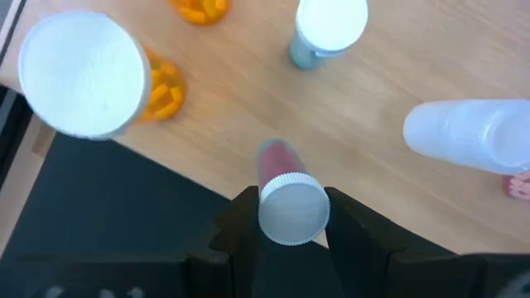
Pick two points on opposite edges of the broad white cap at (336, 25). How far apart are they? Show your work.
True size ~ 2.6 cm
Endpoints: (296, 25), (366, 25)
Size in pixels = 366 - 296 = 70 px
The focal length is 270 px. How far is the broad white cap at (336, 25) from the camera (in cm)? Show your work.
Distance = focal length * true size / size in pixels = 270 * 2.6 / 70 = 10.0 cm
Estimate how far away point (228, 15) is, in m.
0.15
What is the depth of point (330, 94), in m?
0.16
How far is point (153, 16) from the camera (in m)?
0.15
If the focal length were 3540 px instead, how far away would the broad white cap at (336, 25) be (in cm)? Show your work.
Distance = focal length * true size / size in pixels = 3540 * 2.6 / 70 = 131.5 cm
